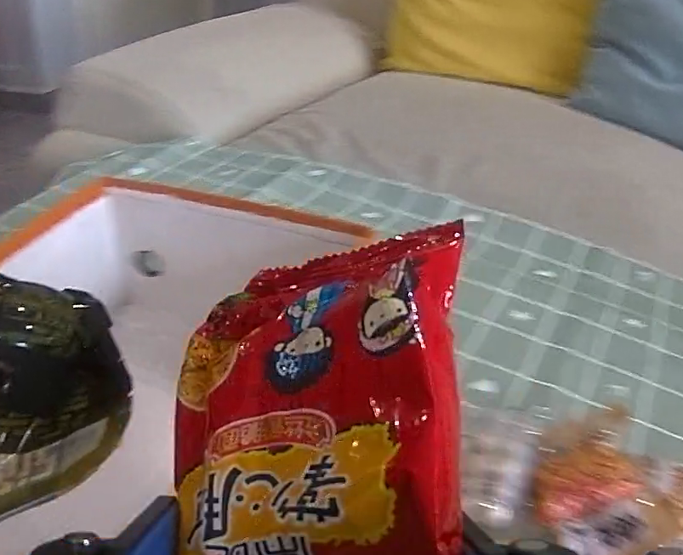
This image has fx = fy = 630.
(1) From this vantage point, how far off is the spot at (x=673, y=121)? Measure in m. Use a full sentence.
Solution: From the viewpoint of this photo, the spot at (x=673, y=121) is 0.878 metres away.
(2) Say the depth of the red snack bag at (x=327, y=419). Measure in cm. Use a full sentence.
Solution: The distance from the camera to the red snack bag at (x=327, y=419) is 12.8 centimetres.
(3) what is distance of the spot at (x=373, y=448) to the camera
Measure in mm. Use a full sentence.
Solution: In this image, the depth of the spot at (x=373, y=448) is roughly 120 millimetres.
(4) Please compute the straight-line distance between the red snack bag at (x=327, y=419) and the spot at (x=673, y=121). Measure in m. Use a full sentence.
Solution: The actual distance between the red snack bag at (x=327, y=419) and the spot at (x=673, y=121) is close to 0.953 metres.
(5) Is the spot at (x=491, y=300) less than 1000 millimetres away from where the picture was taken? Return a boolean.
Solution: true
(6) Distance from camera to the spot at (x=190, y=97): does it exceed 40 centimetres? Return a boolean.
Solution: true
